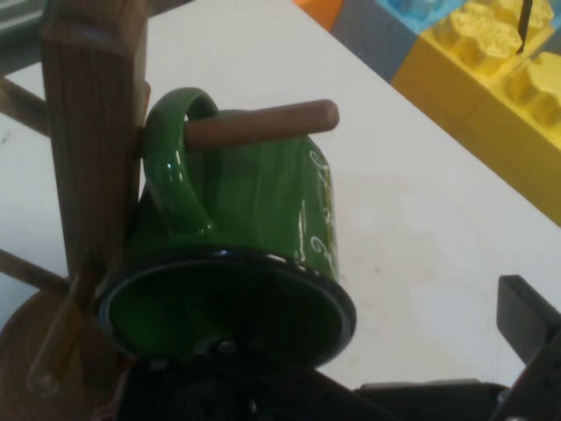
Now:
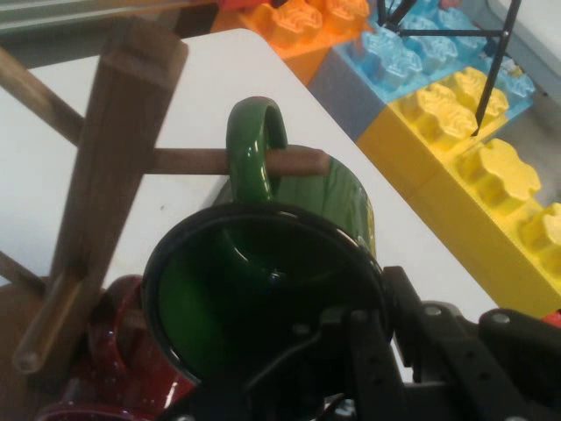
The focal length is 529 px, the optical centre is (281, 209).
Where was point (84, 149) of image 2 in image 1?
[56, 142]
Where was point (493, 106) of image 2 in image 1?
[536, 17]
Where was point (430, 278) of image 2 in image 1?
[488, 215]
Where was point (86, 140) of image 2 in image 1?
[54, 131]
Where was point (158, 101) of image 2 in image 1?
[117, 72]
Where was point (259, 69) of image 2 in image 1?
[275, 20]
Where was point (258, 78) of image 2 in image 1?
[274, 30]
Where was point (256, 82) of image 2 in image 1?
[273, 34]
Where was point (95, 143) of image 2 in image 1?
[64, 133]
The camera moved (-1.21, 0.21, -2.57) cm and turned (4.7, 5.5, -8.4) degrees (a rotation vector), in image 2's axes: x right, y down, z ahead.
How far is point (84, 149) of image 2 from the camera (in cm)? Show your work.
Same point in image 1: (56, 142)
Lens distortion: small
With the camera's turn undone = (56, 142) rotated by (-4.7, -5.5, 8.4) degrees = (6, 147)
Parallax in x = 6 - 84 = -78 px
Pixels from centre = 6 - 281 = -275 px
Depth = (focal length × move right - pixels from centre × move ahead) / parallax = (529 × (-1.21) - (-275) × (-2.57)) / (-78) = (-640.09 - 706.75) / (-78) = -1346.84 / (-78) = 17.3 cm
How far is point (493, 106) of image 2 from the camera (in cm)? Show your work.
Same point in image 1: (536, 17)
Lens distortion: small
With the camera's turn undone = (536, 17) rotated by (-4.7, -5.5, 8.4) degrees = (492, 104)
Parallax in y = 104 - 106 = -2 px, too small to triangulate
Depth ≈ 104.2 cm
